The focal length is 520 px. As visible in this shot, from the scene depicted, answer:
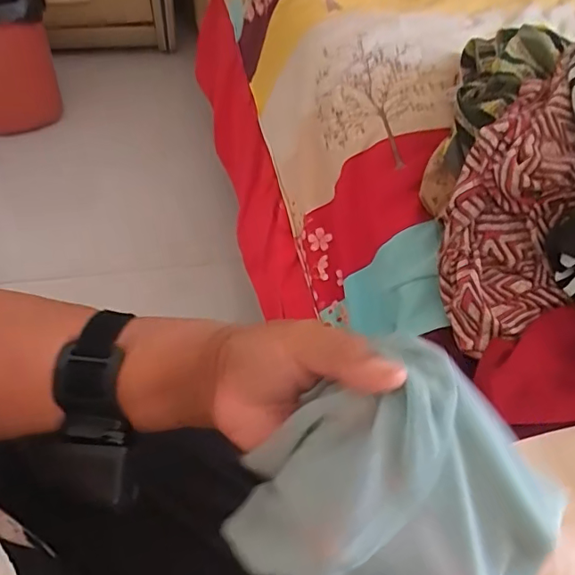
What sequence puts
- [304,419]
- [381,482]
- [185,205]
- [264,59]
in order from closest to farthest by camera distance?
[381,482] < [304,419] < [264,59] < [185,205]

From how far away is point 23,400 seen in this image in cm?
28.9

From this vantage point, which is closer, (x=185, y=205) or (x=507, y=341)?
(x=507, y=341)

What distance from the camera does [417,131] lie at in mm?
567

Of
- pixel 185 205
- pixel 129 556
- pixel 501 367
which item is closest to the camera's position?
pixel 129 556

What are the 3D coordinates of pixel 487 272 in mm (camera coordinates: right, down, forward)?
(172, -12, 451)

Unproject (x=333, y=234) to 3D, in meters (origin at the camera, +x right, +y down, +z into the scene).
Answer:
(0.053, -0.059, 0.600)

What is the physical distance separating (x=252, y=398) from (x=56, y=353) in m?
0.113

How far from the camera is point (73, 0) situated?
1691 millimetres

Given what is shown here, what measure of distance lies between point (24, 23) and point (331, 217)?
1.055 meters

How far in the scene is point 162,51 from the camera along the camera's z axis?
1701mm

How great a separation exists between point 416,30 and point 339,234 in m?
0.288

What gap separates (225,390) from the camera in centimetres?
27.4

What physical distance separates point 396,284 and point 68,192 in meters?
1.175

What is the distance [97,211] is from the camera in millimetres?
1454

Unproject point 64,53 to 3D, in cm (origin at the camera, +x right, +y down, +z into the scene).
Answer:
(-79.3, -82.9, 189.3)

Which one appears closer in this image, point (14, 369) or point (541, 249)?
point (14, 369)

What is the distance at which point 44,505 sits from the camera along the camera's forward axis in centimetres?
33.9

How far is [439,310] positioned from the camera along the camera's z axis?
1.563 ft

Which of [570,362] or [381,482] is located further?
[570,362]

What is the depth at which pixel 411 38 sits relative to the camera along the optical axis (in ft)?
2.152

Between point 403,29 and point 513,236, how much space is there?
1.178 feet

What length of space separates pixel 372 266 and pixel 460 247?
0.107 meters
